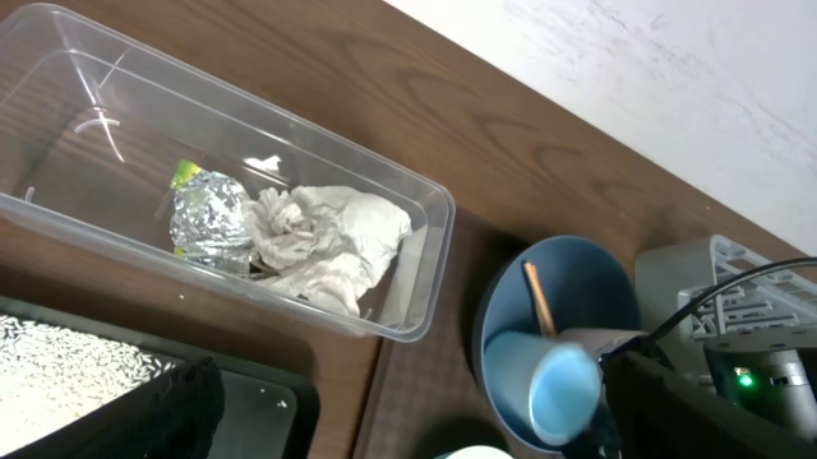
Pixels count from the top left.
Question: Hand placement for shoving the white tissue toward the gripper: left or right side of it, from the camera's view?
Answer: left

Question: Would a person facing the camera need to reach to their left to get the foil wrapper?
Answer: no

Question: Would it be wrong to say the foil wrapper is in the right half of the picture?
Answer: yes

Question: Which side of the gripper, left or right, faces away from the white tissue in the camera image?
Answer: right

